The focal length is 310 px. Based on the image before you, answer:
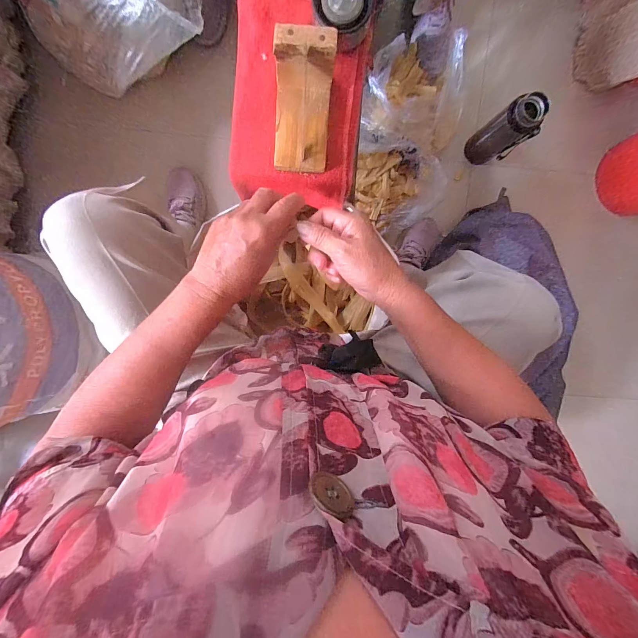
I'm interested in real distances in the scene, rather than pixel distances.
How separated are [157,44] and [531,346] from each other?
82.1cm

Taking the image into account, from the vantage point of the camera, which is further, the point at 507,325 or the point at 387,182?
the point at 387,182

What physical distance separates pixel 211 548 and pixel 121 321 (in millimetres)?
304

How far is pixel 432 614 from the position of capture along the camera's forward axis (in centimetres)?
13.8

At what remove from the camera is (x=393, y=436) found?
0.228 metres

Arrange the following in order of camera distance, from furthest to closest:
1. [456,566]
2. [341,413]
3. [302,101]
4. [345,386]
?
[302,101] > [345,386] > [341,413] > [456,566]

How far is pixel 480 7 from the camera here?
0.730m

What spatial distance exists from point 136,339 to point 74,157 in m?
0.817

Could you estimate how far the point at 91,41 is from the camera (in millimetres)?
579

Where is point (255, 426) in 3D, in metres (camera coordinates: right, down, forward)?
(-0.044, 0.074, 0.215)

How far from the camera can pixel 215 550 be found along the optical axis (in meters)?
0.157

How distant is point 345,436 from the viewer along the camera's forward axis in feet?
0.747

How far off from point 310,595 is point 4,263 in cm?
66.4

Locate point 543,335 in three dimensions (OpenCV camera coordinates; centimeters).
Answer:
(27.0, 2.0, 37.6)

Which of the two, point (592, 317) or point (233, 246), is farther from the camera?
point (592, 317)

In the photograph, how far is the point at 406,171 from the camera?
74.5 centimetres

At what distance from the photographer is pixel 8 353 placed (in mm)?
468

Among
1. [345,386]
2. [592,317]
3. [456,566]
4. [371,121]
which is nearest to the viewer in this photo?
[456,566]

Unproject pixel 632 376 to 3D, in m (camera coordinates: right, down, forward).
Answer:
(1.021, 0.187, 1.020)

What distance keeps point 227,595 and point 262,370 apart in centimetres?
16.6

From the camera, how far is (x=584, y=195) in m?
0.935

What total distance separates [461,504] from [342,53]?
1.493 feet
